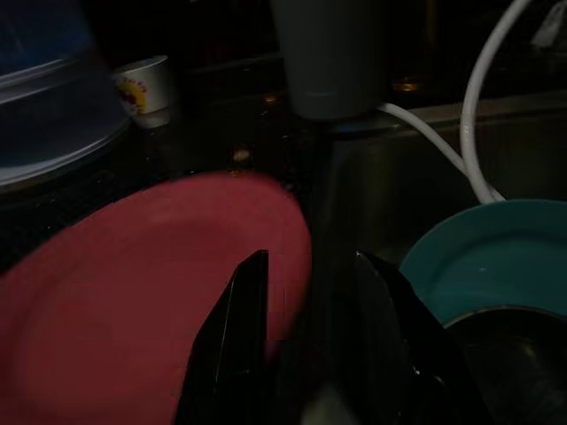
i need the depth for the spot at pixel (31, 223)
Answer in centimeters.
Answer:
about 35.8 cm
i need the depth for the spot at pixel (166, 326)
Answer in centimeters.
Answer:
about 20.2 cm
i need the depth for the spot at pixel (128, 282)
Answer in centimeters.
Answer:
about 24.8 cm
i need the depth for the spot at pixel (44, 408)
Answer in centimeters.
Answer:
about 18.0 cm
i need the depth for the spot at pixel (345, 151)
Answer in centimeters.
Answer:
about 40.8 cm
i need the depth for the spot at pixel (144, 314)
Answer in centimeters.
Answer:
about 21.9 cm
